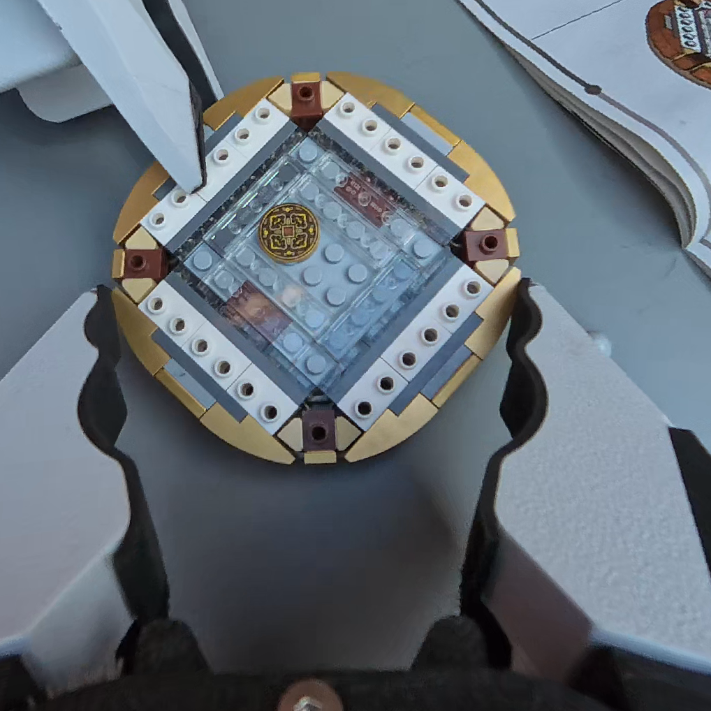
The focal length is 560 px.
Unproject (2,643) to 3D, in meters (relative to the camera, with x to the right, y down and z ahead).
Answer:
(-0.038, 0.031, 0.059)

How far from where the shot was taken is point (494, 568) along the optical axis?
74mm

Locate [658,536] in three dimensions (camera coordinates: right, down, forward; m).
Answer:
(0.038, 0.023, 0.075)

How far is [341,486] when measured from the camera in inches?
5.91

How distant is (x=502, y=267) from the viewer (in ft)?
0.471

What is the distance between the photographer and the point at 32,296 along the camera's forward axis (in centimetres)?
16.4

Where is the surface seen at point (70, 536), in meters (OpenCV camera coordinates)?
(-0.036, 0.023, 0.070)

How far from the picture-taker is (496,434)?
15.6 cm

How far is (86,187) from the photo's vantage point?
0.177m

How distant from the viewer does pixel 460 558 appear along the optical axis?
0.146m

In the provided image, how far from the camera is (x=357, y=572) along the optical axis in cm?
14.3

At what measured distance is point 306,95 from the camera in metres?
0.154
